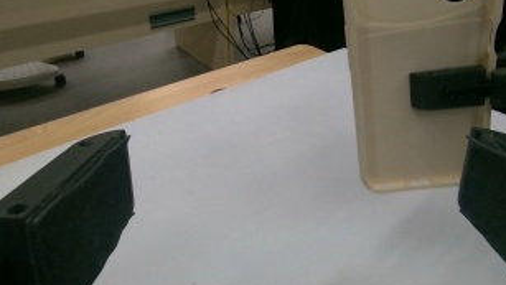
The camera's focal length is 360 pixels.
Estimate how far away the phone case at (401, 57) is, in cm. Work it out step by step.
Real size ≈ 8.0 cm
Edge pixels: (350, 57), (495, 57)
Size in the image = 495 - 350 = 145 px
Depth = focal length * real size / size in the image = 360 * 8.0 / 145 = 19.9 cm
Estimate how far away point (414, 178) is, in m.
0.244
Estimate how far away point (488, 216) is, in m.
0.081
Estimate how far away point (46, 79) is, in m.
1.759
